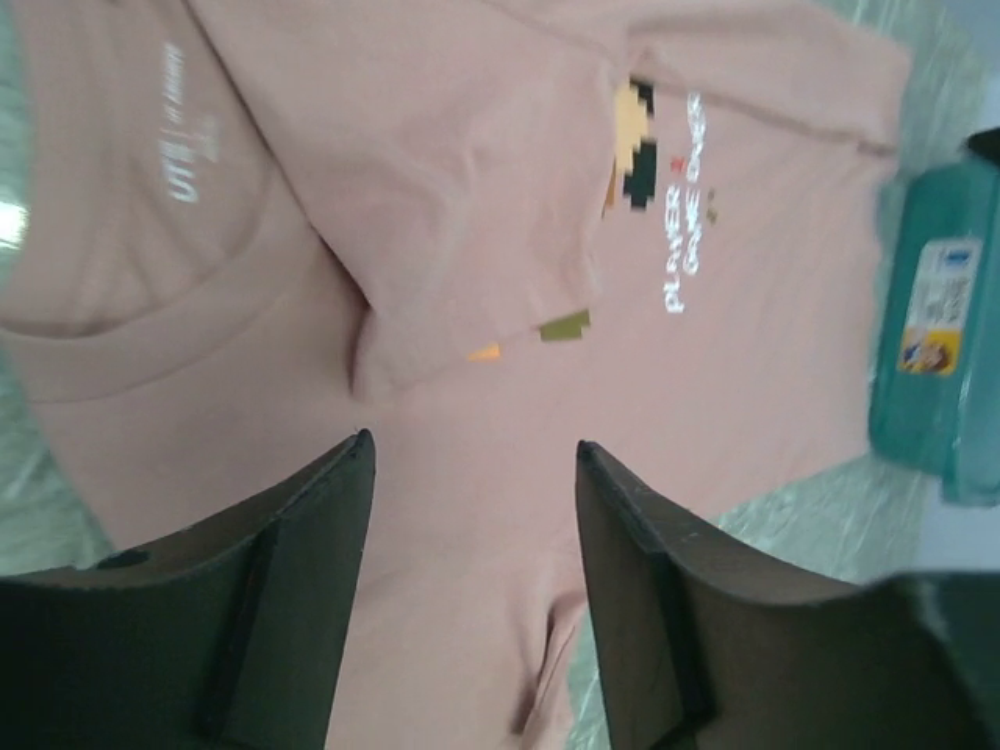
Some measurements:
Q1. my fingertips and the pink cloth at (185, 327): how far apart in cm?
A1. 13.6 cm.

